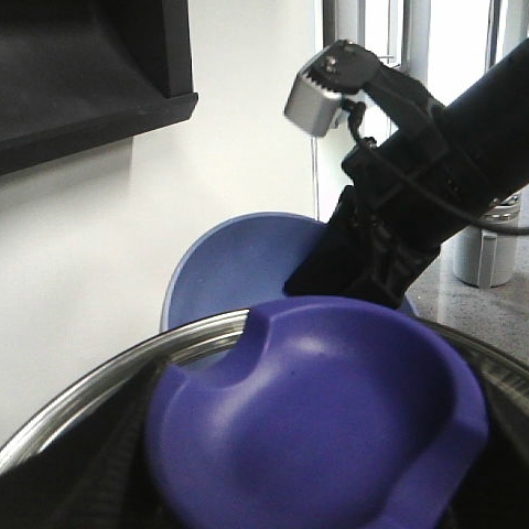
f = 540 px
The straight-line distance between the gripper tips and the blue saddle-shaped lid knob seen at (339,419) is 0.021 m.
